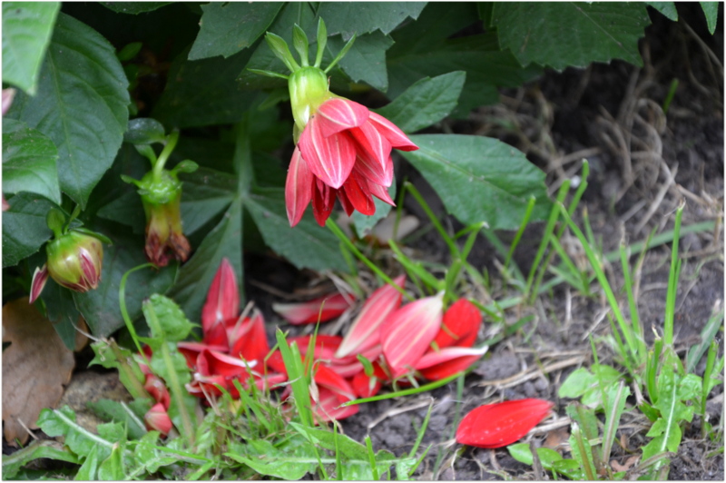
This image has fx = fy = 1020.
the red and white striped petal @ <410, 333> depth: 50.9 centimetres.
estimated depth of the large green leaf @ <78, 104>: 45.8 centimetres.
point-to-point distance the red and white striped petal @ <410, 333>–the large green leaf @ <78, 104>: 19.3 centimetres.
the single red petal @ <501, 422> depth value: 46.6 centimetres.
camera-to-spot at <142, 137> distance: 48.3 centimetres.
distance between the spot at <595, 94> and the single red petal @ <501, 422>: 25.0 centimetres.
est. distance the spot at <39, 354> to the spot at <420, 248>: 22.2 centimetres.
the spot at <420, 248> observed depth: 59.9 centimetres.
